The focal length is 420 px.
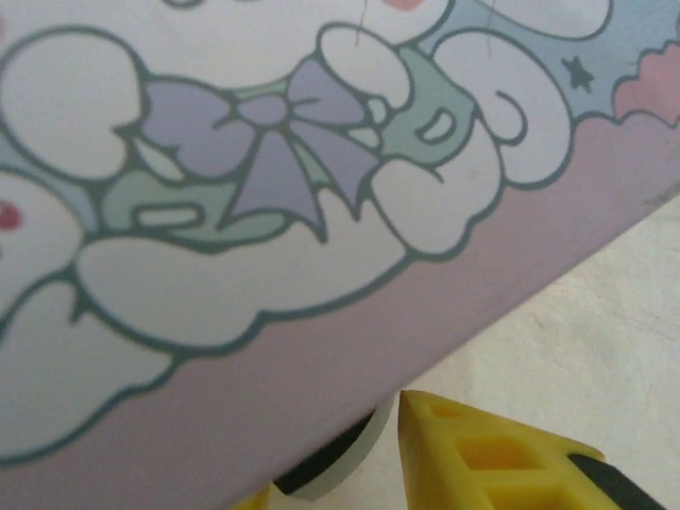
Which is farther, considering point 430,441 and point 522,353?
point 522,353

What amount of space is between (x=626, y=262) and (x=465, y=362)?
0.318 feet

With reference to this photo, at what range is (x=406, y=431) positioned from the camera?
8.4 centimetres

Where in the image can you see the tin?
(319, 213)

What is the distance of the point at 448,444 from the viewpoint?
0.219ft

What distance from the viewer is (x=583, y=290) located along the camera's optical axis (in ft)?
0.52

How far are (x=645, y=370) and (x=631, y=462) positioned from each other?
36mm

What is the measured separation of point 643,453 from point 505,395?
69 mm

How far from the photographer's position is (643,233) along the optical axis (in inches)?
7.16

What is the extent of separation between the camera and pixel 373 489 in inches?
4.30

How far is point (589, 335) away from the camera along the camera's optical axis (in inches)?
6.09

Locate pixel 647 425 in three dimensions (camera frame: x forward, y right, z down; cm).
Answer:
(15.7, 11.9, 6.4)

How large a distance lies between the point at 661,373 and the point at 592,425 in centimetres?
4.8

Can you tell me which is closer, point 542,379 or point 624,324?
point 542,379

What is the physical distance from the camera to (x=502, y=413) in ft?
0.43

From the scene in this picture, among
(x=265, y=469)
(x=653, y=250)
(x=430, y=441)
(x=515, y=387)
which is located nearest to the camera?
(x=265, y=469)

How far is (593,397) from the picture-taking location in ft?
0.49

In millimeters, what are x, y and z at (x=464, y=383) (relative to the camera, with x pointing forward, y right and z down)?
(128, 40, 39)
